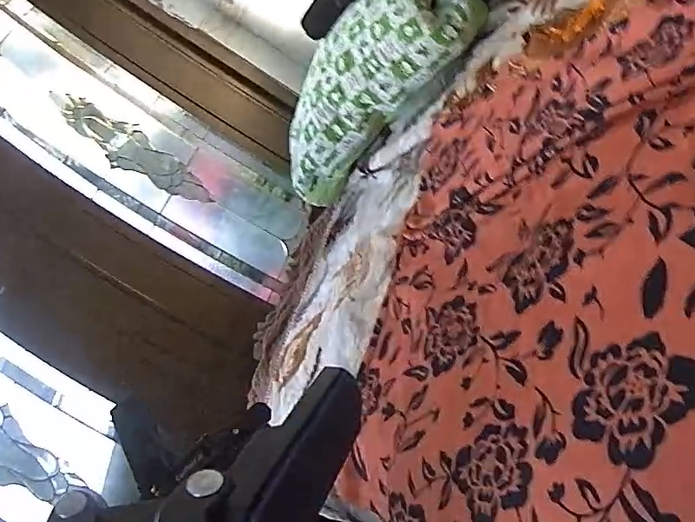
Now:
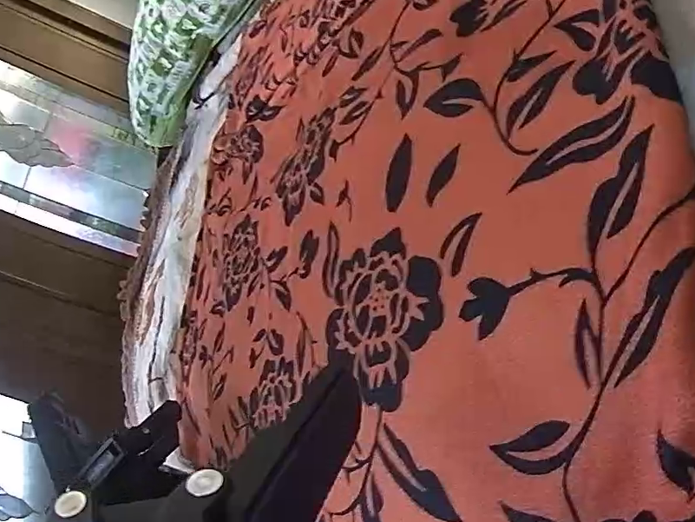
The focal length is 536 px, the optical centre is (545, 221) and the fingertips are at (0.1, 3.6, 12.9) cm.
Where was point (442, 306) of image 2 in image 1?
out of view
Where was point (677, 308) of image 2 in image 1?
out of view
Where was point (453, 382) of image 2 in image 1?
out of view
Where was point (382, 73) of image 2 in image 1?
[625, 200]
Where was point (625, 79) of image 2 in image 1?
out of view
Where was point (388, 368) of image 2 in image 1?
[642, 437]
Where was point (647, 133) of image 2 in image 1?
out of view
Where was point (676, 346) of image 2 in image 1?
out of view
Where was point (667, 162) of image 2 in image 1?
out of view
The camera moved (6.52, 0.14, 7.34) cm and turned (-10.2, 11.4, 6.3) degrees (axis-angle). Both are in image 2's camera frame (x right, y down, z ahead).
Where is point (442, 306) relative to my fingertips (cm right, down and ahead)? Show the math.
Same point in image 1: out of view, so can't triangulate
Depth by eye ≈ 18.0 cm
Right of the camera = (x - centre x) * depth / focal length = (442 - 545) * 18.0 / 536 = -3.5 cm
Down from the camera = (y - centre y) * depth / focal length = (306 - 221) * 18.0 / 536 = 2.9 cm
From the fingertips = (right, down, depth) - fingertips = (-3.5, 2.9, 18.0) - (0.1, 3.6, 12.9) = (-3.6, -0.7, 5.1) cm
Between the fingers? no
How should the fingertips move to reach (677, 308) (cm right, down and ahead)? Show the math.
Same point in image 1: out of view, so can't triangulate
Depth by eye ≈ 11.6 cm
Right of the camera = (x - centre x) * depth / focal length = (677 - 545) * 11.6 / 536 = 2.9 cm
Down from the camera = (y - centre y) * depth / focal length = (308 - 221) * 11.6 / 536 = 1.9 cm
From the fingertips = (right, down, depth) - fingertips = (2.9, 1.9, 11.6) - (0.1, 3.6, 12.9) = (2.8, -1.7, -1.3) cm
Between the fingers? no
